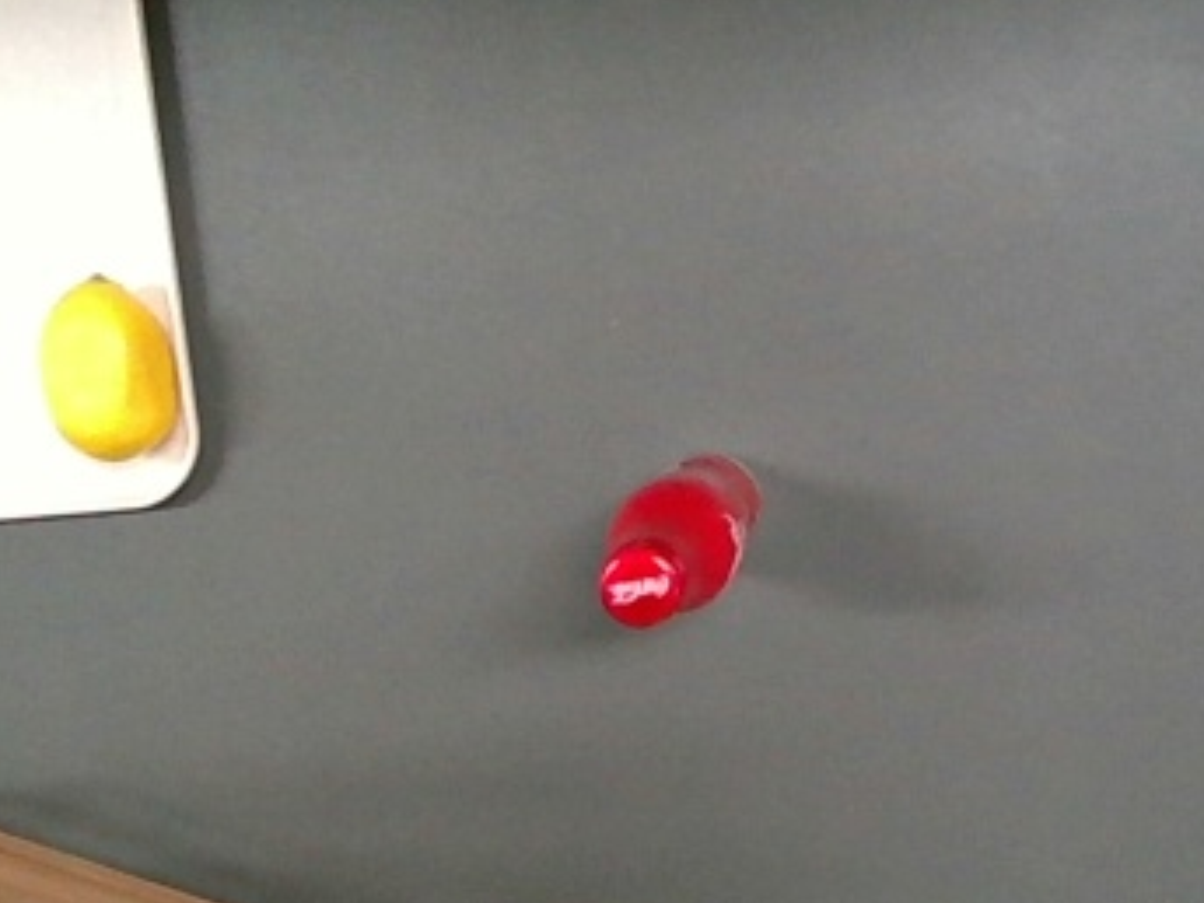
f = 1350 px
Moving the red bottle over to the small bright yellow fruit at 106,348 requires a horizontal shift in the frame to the left.
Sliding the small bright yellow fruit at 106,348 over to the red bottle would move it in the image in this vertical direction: down.
